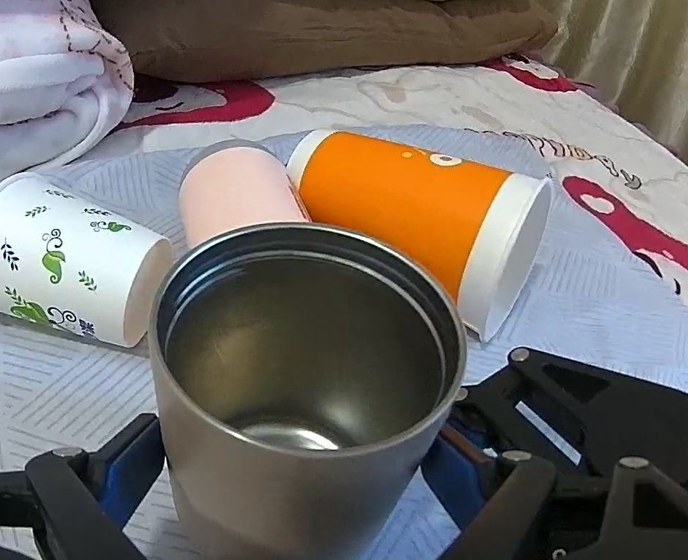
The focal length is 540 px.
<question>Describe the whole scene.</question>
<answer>A black gripper holds an open metal cup above a pale, patterned fabric surface. Behind it lie a white cup with a leaf print, a pale pink cylindrical object and an orange and white cup. Further back are a rolled or folded white fabric, a brown cushion-like item and a red and white patterned cloth.</answer>
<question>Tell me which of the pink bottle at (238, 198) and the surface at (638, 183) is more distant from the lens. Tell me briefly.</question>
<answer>Farther: the surface at (638, 183)</answer>
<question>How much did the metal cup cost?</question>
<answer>The photo doesn't show the metal cup's price, so I can't tell.</answer>
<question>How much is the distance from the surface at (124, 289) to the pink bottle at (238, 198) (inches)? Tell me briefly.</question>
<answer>Approximately 2.7 inches.</answer>
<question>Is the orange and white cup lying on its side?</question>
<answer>Yes, it is lying on its side.</answer>
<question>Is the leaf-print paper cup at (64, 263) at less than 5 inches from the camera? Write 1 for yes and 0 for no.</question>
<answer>0</answer>
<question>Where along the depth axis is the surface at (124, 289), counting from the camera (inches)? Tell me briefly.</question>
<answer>About 8.0 inches from the camera.</answer>
